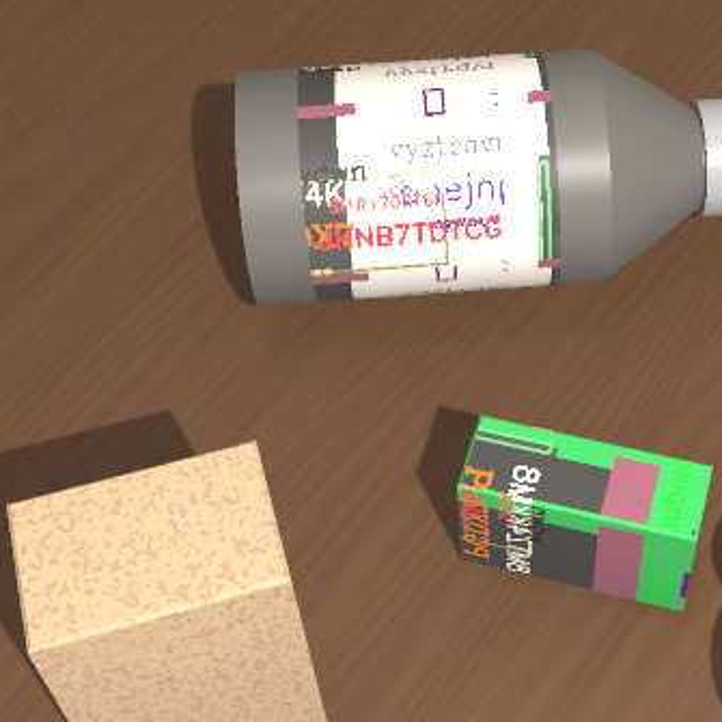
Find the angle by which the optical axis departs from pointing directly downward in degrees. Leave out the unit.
35
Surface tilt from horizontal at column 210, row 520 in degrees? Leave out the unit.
0
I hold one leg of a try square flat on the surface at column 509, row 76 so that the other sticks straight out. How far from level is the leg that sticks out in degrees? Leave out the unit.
79
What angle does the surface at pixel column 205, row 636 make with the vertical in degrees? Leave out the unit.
0
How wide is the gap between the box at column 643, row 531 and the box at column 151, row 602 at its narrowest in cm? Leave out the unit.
4.2
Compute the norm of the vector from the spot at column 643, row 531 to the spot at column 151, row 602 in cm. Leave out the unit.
11.6
